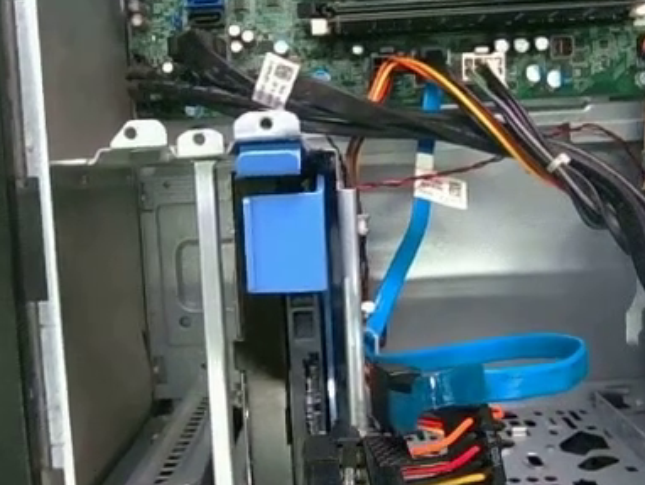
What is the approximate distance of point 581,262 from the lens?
33.7cm

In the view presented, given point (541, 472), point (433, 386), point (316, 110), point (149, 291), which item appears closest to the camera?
point (433, 386)

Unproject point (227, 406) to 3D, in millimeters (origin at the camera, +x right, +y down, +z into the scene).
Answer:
(-27, 45, 188)

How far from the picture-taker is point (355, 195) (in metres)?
0.189

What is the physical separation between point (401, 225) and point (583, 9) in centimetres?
12.8

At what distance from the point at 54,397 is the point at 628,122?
0.902 ft

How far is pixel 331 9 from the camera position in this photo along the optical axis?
296mm

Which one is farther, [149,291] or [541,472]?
[149,291]

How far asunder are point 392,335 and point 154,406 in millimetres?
124

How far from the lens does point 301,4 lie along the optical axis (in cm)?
29.9

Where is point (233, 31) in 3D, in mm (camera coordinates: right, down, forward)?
(-40, -96, 298)

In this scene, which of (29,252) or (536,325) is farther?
(536,325)

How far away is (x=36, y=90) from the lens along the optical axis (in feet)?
0.542

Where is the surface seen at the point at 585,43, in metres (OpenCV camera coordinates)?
(0.121, -0.092, 0.307)

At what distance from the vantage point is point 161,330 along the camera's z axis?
1.112 ft

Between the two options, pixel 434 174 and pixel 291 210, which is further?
pixel 434 174

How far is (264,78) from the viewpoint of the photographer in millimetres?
243

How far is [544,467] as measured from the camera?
275mm

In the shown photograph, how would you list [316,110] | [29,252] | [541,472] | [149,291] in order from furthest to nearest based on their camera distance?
[149,291], [541,472], [316,110], [29,252]

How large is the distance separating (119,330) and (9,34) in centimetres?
14.8

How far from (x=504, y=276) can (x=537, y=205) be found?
39 mm

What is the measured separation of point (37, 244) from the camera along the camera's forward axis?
16.9cm

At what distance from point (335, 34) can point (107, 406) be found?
0.187 m
